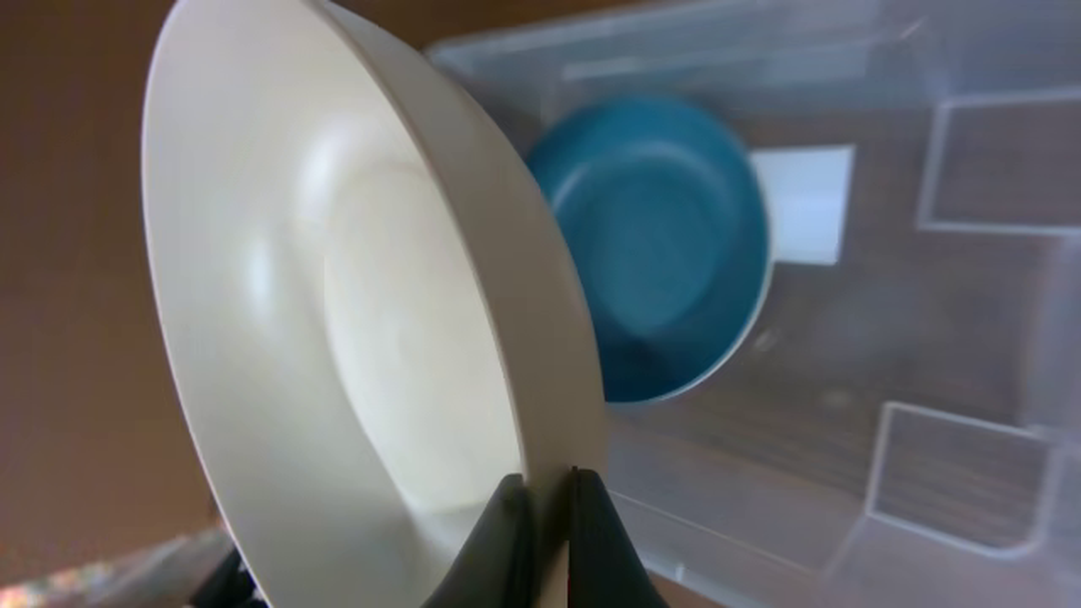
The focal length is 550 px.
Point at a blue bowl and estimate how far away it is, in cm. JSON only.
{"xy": [639, 168], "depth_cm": 39.3}
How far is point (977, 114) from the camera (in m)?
0.298
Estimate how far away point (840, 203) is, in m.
0.339
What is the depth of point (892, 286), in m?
0.322
